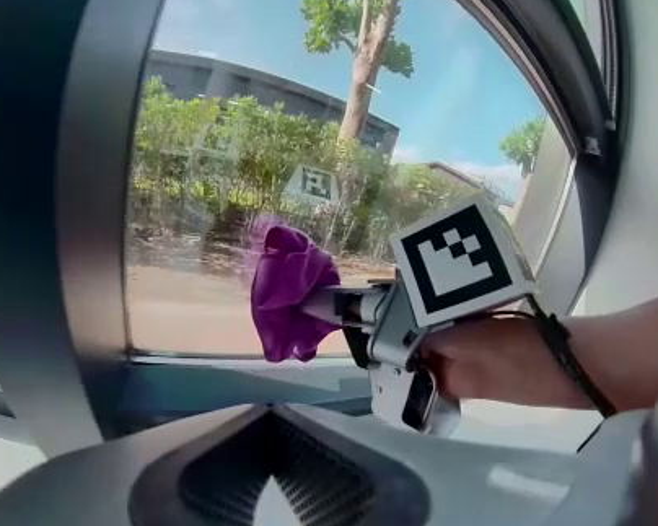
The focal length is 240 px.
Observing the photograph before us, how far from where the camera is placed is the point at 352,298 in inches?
8.01

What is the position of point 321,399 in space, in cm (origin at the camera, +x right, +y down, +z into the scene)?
(-0.3, 16.9, 28.1)

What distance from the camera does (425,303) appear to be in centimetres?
15.1

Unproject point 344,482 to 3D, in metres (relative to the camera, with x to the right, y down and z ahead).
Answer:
(0.009, 0.067, 0.060)

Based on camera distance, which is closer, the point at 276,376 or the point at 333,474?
the point at 333,474

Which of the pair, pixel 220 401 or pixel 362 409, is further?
pixel 362 409

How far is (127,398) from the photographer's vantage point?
173 mm

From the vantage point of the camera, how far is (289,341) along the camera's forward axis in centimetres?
23.8

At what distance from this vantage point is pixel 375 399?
0.604 ft

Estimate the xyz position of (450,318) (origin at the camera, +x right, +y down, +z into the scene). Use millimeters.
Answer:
(72, 31, 142)

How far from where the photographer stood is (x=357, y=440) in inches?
2.83

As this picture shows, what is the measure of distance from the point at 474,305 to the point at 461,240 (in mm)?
39

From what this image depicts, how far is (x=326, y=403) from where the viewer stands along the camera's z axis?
27.9 cm

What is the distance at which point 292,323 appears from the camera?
0.240 metres

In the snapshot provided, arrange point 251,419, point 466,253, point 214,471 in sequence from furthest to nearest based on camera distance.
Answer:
point 466,253, point 251,419, point 214,471

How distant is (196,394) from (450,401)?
24.4 centimetres

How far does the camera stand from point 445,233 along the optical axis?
0.505 ft

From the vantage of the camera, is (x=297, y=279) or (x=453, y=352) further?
(x=297, y=279)

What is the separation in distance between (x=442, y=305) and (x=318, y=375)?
0.764 feet

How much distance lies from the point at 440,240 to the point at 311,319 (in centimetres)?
14.3

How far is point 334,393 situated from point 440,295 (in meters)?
0.221

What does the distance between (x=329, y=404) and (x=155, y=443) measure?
264 millimetres

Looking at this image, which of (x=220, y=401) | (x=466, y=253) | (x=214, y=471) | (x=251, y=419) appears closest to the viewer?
(x=214, y=471)
